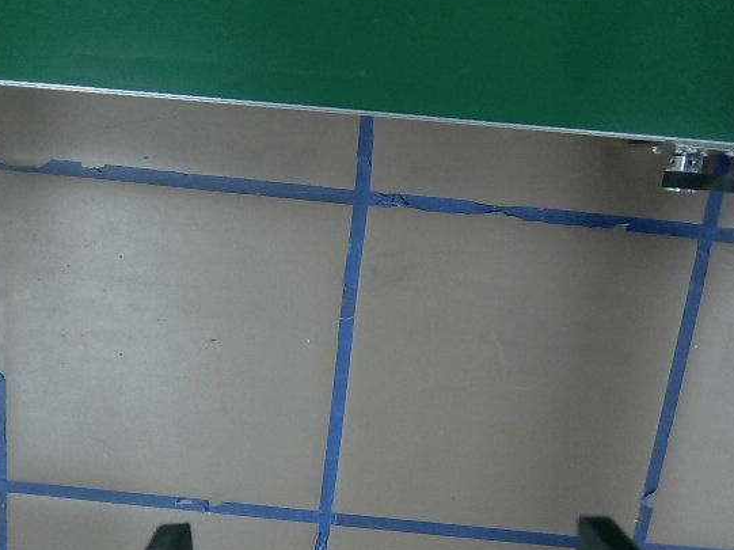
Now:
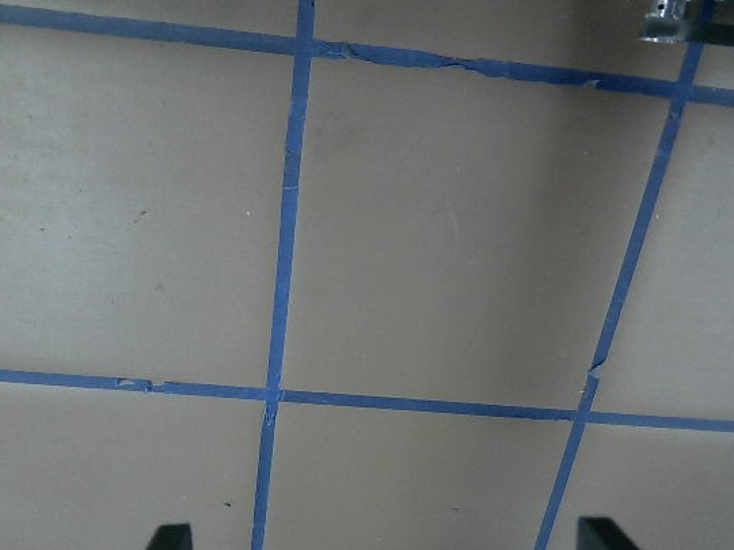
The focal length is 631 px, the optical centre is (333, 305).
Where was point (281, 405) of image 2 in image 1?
[333, 529]
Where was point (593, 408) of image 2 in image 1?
[648, 538]
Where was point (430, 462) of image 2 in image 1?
out of view
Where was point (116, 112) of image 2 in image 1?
[195, 252]
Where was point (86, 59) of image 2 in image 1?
[173, 208]
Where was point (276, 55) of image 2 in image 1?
[337, 204]
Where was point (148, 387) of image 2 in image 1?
[206, 507]
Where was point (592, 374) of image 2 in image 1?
[644, 502]
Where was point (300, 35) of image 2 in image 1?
[358, 188]
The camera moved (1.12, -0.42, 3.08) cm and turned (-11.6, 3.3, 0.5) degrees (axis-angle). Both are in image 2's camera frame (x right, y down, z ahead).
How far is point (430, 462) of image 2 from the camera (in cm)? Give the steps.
In image 1: out of view, so can't triangulate
Depth by eye ≈ 50.1 cm
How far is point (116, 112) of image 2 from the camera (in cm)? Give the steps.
In image 1: (195, 252)
Lens distortion: small
Corrected for the turn = (195, 252) rotated by (11.6, -3.3, -0.5) degrees = (149, 119)
Shift in x = 149 − 116 = 33 px
Pixels from centre = 149 − 333 = -184 px
Depth = (focal length × move right − pixels from centre × move ahead) ÷ shift = (631 × 1.12 − (-184) × 3.08) ÷ 33 = (706.72 − (-566.72)) ÷ 33 = 1273.44 ÷ 33 = 38.6 cm
